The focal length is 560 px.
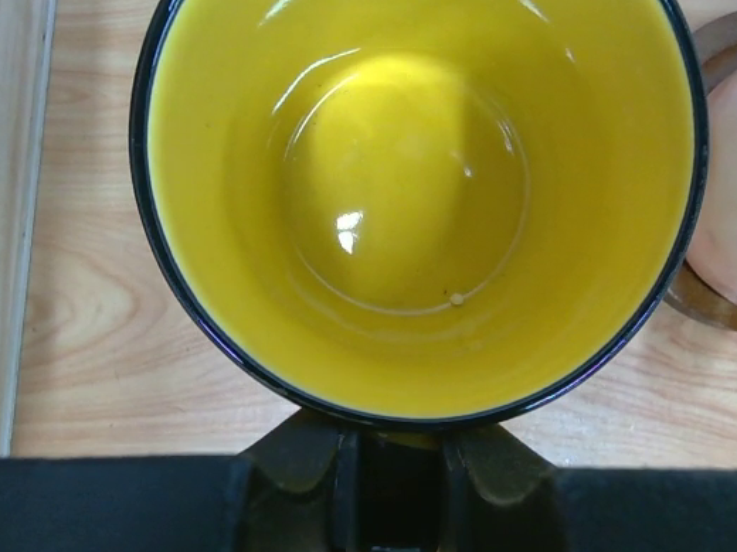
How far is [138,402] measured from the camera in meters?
0.195

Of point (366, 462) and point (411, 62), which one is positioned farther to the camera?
point (411, 62)

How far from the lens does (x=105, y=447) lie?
7.70 inches

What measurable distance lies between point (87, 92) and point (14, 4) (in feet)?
0.097

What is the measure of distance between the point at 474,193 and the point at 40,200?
0.151m

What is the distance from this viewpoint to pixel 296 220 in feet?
0.434

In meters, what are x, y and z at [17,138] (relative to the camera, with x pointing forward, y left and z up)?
(0.184, 0.111, 0.044)

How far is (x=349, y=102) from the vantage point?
0.431 feet

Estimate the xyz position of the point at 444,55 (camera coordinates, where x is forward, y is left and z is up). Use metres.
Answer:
(0.124, -0.017, 0.049)

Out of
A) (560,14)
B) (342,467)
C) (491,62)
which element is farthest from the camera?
(491,62)

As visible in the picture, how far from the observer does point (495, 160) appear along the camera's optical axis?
13.2 centimetres

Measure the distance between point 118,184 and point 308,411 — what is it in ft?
0.434

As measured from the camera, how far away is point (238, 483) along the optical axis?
0.123 ft

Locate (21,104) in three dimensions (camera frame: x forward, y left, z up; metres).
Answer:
(0.184, 0.110, 0.055)

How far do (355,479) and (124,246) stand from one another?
146 mm

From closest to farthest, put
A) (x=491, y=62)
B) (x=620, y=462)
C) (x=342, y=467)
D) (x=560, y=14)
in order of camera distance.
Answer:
(x=342, y=467)
(x=560, y=14)
(x=491, y=62)
(x=620, y=462)

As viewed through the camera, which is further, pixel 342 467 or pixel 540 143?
pixel 540 143

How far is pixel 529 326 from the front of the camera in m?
0.105

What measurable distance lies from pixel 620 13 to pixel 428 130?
0.051 meters

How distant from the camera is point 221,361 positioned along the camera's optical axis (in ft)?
0.636

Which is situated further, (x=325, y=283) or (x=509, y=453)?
(x=325, y=283)

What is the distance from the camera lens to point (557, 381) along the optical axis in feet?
0.283

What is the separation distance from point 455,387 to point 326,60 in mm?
74
